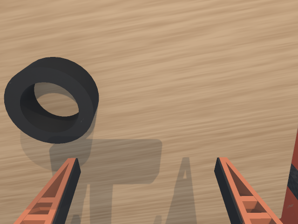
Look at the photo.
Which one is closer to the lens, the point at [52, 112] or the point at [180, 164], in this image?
point at [52, 112]
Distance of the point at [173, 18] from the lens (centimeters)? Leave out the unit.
12.3
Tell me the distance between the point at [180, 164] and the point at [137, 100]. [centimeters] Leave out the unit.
6.4
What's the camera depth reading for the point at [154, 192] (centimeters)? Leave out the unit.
18.9
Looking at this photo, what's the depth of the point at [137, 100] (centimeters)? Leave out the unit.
14.7
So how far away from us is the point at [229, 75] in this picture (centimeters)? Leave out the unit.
14.0
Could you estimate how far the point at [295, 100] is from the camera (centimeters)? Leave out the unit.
15.0
